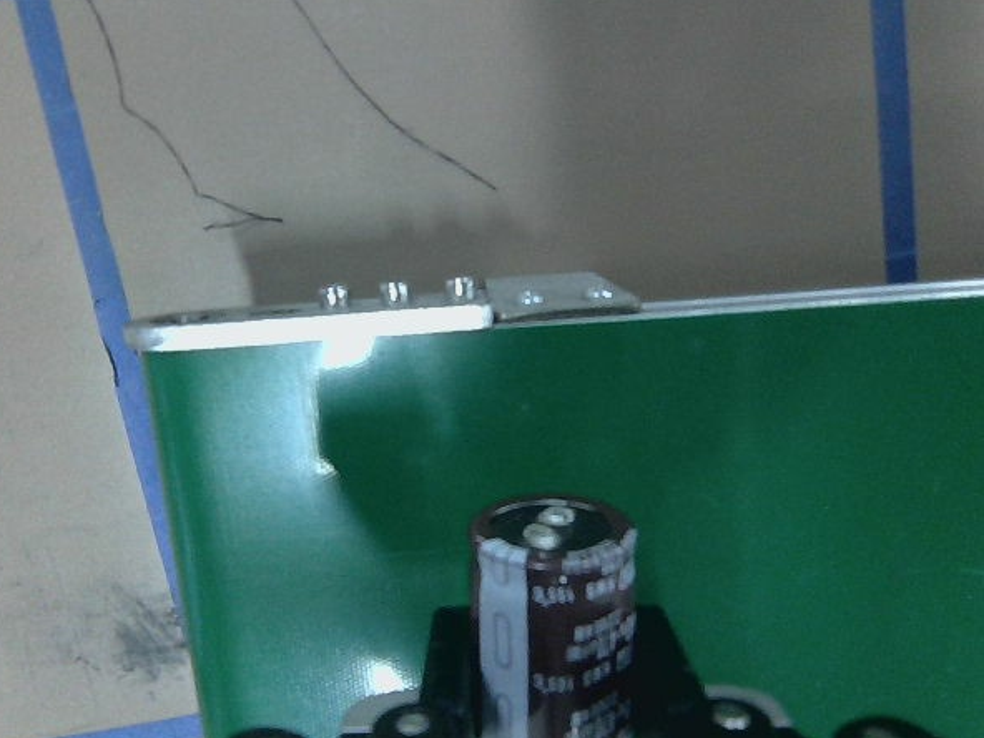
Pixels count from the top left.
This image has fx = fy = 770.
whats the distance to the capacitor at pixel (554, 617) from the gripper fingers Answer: Around 3.6 centimeters, I'd say.
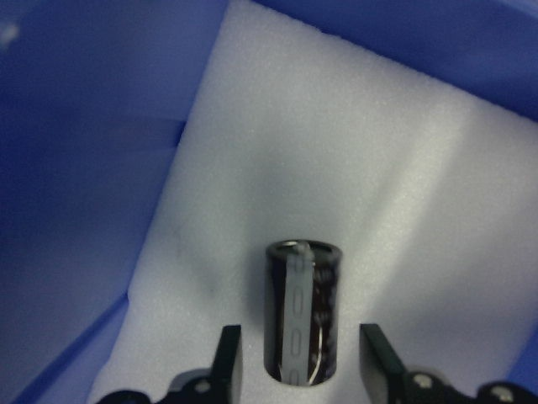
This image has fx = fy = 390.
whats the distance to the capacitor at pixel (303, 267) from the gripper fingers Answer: Around 3.3 centimeters, I'd say.
